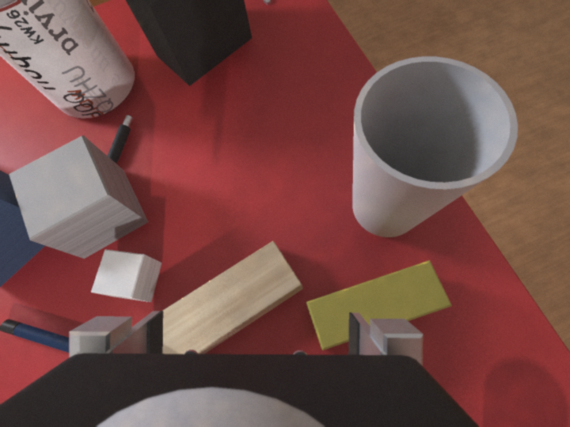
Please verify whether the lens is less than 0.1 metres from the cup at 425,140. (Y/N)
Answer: N
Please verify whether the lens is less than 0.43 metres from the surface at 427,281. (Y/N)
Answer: Y
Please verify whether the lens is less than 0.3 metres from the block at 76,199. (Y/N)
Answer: Y
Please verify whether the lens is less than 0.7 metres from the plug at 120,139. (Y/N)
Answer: Y
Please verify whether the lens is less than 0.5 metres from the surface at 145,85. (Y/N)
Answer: Y
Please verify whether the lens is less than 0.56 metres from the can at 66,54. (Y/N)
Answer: Y
